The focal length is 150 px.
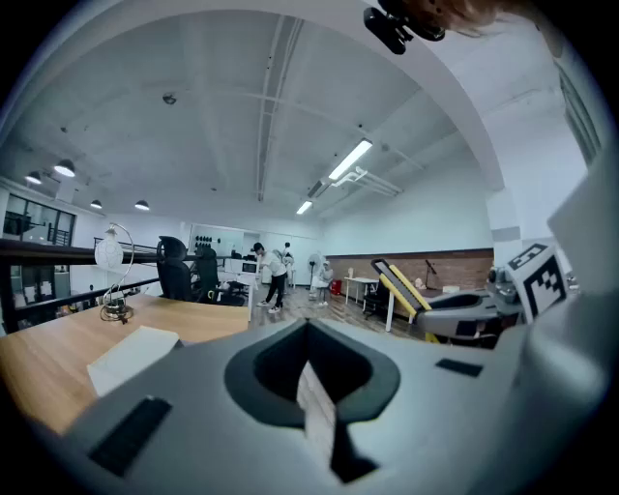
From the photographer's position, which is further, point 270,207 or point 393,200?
point 270,207

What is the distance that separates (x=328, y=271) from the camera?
4.107 meters

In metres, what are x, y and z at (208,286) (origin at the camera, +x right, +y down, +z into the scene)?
(-1.321, 0.532, 1.680)

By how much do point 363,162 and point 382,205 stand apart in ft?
3.946

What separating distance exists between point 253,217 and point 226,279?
12.108 feet

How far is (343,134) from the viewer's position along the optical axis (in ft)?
7.249

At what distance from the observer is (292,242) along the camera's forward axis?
5594mm

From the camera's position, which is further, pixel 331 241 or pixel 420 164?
pixel 331 241

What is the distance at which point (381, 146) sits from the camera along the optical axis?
7.011ft

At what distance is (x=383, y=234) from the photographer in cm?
325.2

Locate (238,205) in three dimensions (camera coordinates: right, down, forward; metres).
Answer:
(-2.634, -1.567, 5.103)

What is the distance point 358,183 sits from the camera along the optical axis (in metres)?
2.769

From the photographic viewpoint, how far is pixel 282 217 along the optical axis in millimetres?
5544

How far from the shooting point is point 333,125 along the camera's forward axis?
2.034m

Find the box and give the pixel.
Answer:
(131, 353)

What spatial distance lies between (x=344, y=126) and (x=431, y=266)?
2.898 meters

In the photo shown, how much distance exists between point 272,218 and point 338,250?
2781 mm

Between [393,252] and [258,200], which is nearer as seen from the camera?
[393,252]
